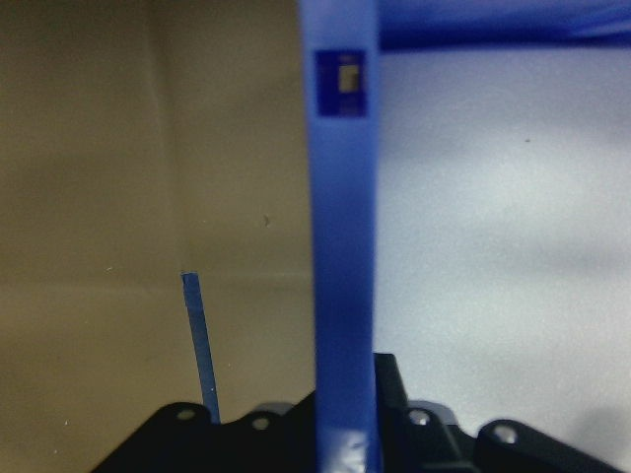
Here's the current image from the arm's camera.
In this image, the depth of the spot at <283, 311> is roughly 254 millimetres.
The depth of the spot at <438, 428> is 109 millimetres.
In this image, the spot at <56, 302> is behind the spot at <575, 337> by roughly 47 millimetres.
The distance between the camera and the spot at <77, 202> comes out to 249 millimetres.
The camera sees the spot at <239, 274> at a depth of 250 millimetres.
